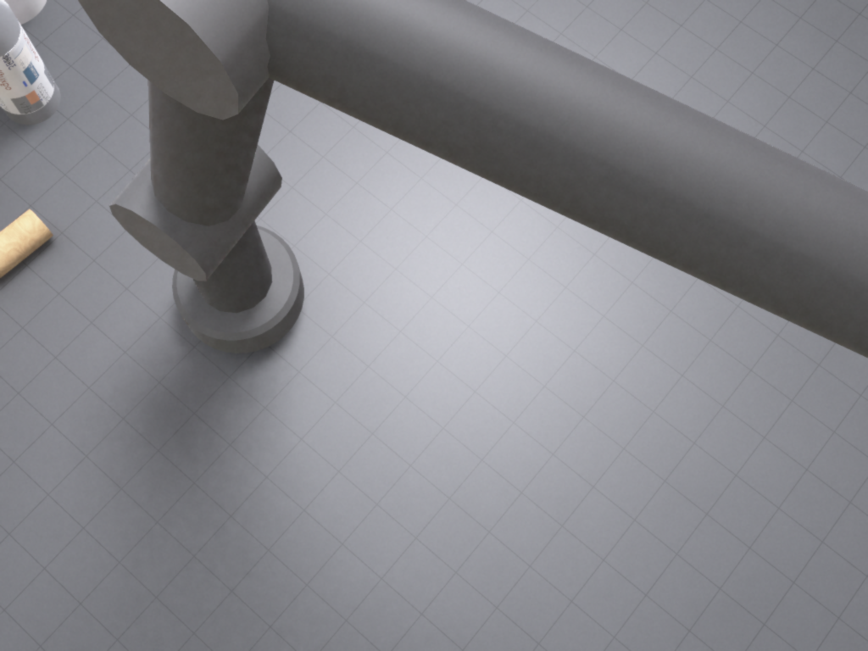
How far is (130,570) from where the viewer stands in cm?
66.3

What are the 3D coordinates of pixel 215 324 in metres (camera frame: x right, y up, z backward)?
(-0.148, 0.001, -0.686)

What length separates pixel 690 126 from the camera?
32.9 centimetres

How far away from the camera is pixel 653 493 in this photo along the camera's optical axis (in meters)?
0.68

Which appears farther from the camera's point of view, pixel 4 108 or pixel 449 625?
pixel 4 108

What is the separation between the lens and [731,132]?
13.21 inches

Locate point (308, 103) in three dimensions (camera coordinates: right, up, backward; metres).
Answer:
(-0.097, 0.173, -0.788)

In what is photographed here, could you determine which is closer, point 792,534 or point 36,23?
point 792,534

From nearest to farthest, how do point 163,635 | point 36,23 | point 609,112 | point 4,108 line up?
1. point 609,112
2. point 163,635
3. point 4,108
4. point 36,23

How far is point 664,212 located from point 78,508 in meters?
0.49

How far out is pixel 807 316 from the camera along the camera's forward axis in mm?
343

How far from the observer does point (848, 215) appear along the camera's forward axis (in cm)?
33.0

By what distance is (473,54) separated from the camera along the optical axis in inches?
12.72

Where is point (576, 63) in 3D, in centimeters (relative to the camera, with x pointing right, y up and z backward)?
(4.7, 8.6, -33.2)

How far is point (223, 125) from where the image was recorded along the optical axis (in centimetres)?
41.4

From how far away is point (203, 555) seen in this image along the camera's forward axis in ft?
2.19

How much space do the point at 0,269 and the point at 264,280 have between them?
19.9cm

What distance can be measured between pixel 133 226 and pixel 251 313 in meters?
0.13

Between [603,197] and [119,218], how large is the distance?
0.34 meters

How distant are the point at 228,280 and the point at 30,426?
7.35 inches

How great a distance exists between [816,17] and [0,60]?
0.63 meters

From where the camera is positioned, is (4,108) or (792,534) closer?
(792,534)

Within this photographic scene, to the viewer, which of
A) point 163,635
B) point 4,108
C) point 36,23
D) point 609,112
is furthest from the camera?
point 36,23
